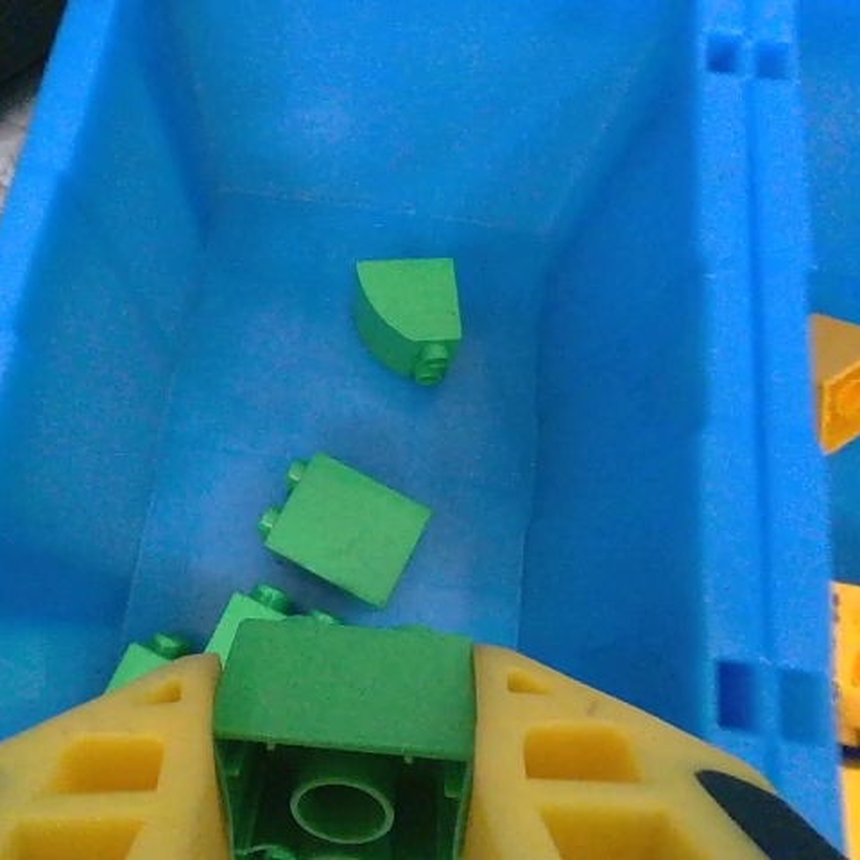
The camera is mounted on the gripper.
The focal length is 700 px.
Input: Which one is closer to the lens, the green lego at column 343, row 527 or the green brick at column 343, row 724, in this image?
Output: green brick
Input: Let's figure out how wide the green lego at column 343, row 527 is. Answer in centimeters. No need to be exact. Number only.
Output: 4
